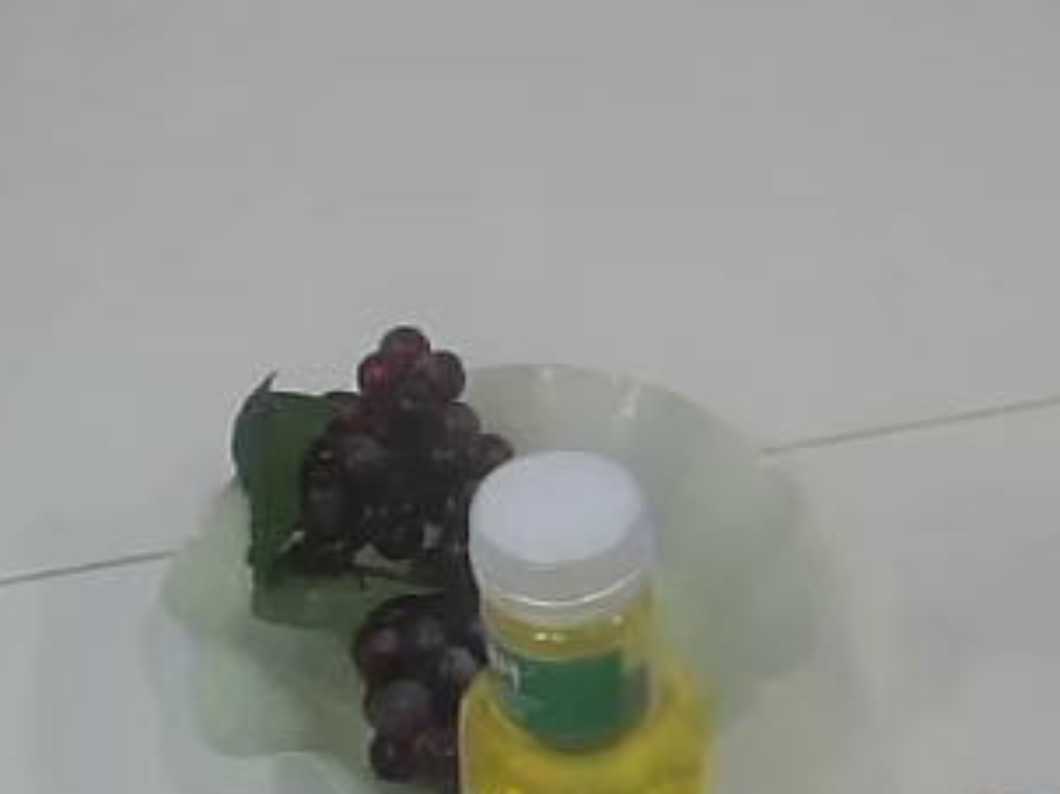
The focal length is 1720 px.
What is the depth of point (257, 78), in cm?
93.8
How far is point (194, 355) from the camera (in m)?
0.76
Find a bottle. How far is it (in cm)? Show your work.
Position in the image: (578, 725)
Edge pixels: (463, 771), (704, 771)
Size in pixels = 704 - 463 = 241 px
Actual size: about 5.8 cm
Distance from the camera = focal length * actual size / size in pixels = 1720 * 5.8 / 241 = 41.4 cm
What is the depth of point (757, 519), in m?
0.60
